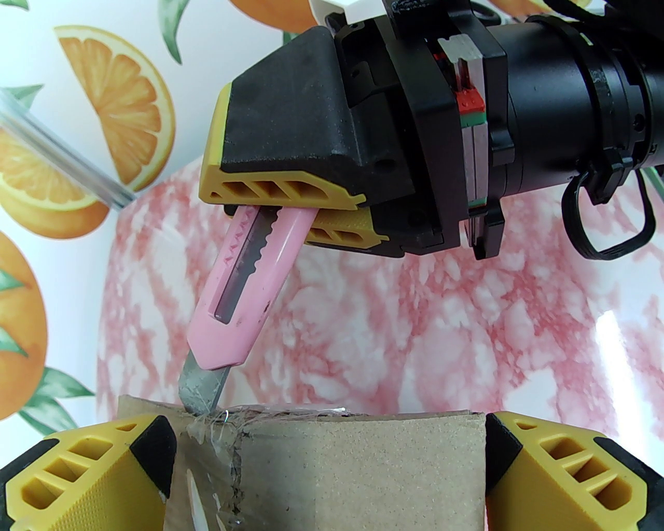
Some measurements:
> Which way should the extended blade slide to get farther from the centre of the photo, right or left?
Left.
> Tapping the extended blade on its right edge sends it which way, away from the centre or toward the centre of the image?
Away from the centre.
